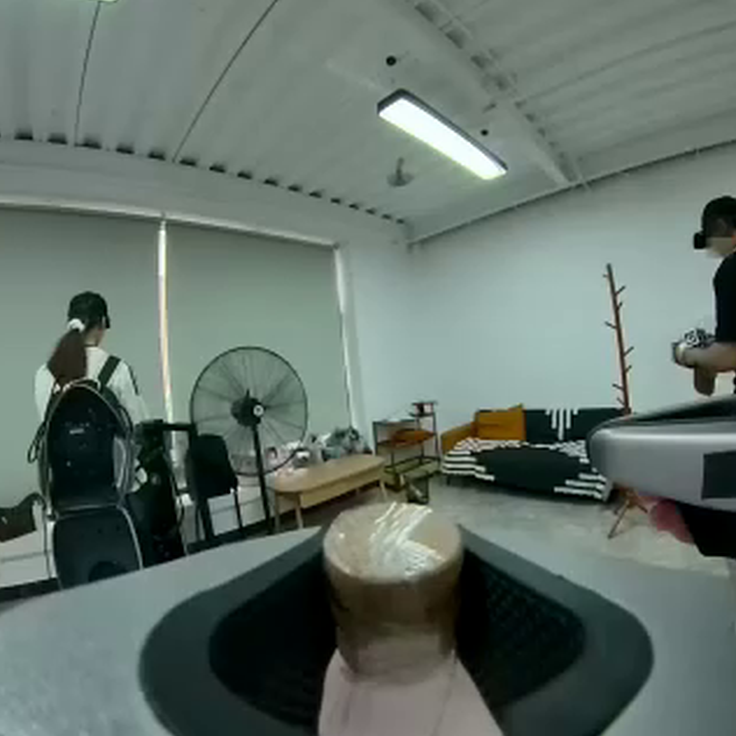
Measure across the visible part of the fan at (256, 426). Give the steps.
True size: about 59.6 cm
Edges: (227, 449), (304, 391)
Apparent size = sqrt((304 - 227)^2 + (449 - 391)^2) = 96 px
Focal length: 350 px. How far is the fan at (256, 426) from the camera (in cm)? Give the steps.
Distance = focal length * true size / apparent size = 350 * 59.6 / 96 = 217.3 cm
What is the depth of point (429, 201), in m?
3.465
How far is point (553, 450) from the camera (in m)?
2.673
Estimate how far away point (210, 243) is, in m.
2.702
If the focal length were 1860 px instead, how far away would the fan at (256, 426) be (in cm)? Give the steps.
Distance = focal length * true size / apparent size = 1860 * 59.6 / 96 = 1154.8 cm
